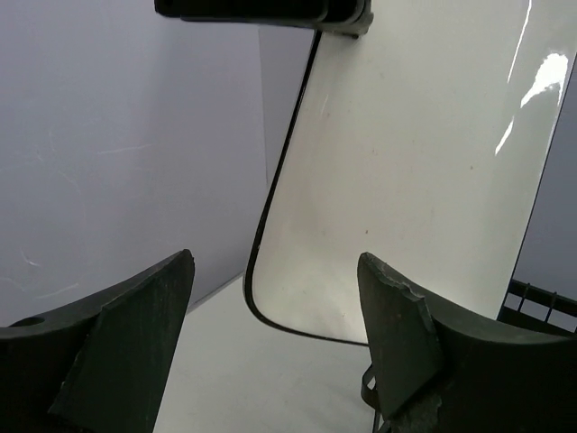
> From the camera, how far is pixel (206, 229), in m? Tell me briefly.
In camera coordinates, pixel (206, 229) has a depth of 0.738 metres.
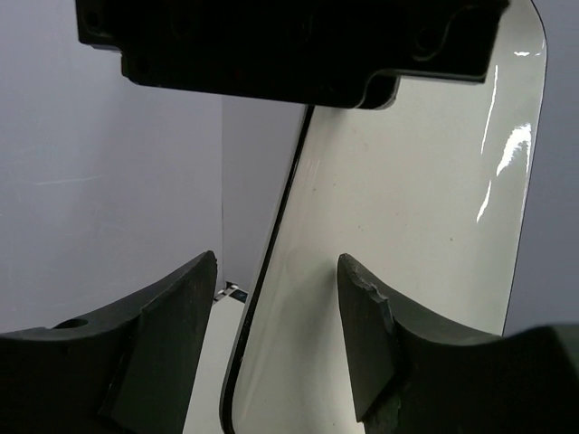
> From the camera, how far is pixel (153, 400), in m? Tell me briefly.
In camera coordinates, pixel (153, 400) has a depth of 0.085 metres.
